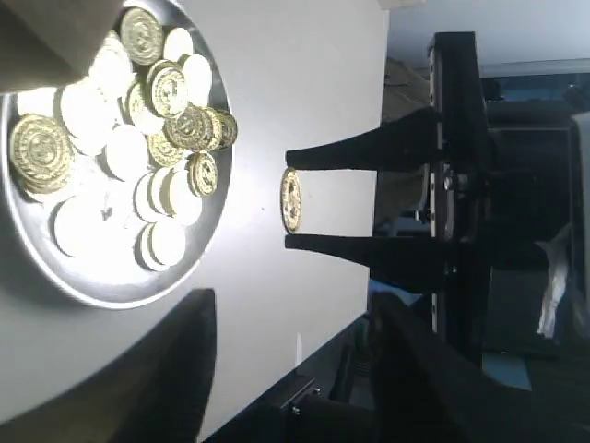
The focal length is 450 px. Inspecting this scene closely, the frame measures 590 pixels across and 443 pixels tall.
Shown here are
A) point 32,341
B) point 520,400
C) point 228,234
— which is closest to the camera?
point 520,400

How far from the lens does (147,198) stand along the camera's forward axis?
0.305 metres

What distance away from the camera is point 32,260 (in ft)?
0.721

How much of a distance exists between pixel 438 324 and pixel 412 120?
0.095m

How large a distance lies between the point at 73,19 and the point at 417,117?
15.0 centimetres

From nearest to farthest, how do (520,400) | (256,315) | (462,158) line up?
(520,400) → (462,158) → (256,315)

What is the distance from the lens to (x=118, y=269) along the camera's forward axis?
0.285m

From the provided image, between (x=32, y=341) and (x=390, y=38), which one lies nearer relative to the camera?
(x=32, y=341)

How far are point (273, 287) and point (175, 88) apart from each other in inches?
10.50

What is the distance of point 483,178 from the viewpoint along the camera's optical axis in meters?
0.194

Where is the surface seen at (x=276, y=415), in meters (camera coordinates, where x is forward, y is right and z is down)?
(0.491, -0.018, 0.230)

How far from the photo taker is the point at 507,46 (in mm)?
1261

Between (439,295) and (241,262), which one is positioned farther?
(241,262)

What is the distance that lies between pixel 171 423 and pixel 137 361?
13 mm

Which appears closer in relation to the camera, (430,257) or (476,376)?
(476,376)

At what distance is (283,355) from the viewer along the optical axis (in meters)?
0.544

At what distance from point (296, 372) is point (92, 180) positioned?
412mm

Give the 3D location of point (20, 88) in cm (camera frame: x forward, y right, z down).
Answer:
(13.6, -8.1, -3.3)

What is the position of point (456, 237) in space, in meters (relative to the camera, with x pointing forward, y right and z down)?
(0.204, 0.073, 0.016)

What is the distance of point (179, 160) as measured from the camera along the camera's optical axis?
32.8cm

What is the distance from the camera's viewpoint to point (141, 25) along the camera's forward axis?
283mm

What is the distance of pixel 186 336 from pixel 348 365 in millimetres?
1151

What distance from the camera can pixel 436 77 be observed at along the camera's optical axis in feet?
0.691
